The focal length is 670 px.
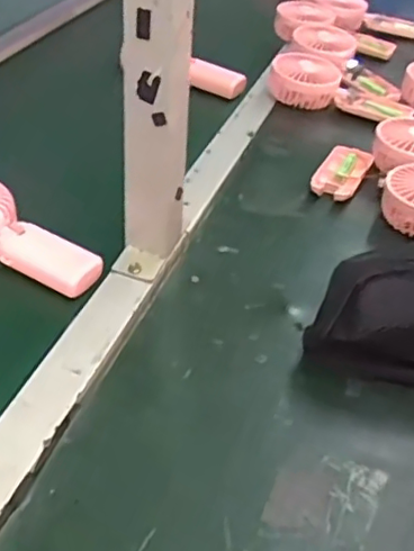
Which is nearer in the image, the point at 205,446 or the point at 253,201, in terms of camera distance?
the point at 205,446

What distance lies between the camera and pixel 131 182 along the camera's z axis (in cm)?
56.5

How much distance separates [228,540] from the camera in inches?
16.19

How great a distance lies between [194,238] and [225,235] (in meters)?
0.030

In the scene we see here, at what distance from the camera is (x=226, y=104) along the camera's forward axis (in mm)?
877

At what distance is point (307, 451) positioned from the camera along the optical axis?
0.465m

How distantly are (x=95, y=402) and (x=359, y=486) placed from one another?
18.5 cm

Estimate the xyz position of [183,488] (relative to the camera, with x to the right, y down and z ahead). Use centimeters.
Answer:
(-1.5, 13.4, 43.7)

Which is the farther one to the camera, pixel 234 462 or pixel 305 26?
pixel 305 26

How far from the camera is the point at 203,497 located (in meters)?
0.433

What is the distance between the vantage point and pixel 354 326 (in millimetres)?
489

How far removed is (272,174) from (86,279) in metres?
0.256

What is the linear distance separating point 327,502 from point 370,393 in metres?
0.099

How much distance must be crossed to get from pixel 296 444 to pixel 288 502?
4.5cm

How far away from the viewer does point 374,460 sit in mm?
465

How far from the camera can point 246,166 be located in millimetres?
720

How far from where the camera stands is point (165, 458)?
0.450 meters

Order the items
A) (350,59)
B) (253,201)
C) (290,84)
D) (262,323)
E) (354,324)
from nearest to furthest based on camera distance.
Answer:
(354,324)
(262,323)
(253,201)
(290,84)
(350,59)

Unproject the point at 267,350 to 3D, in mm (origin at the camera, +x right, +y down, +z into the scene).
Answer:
(47, 58, 533)

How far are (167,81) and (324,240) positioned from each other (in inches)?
9.22

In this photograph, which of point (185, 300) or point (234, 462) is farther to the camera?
point (185, 300)

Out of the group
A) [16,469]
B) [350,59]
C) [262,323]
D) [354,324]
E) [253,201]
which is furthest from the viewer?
[350,59]

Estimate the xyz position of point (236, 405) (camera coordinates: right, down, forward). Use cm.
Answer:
(2.1, 9.2, 49.1)
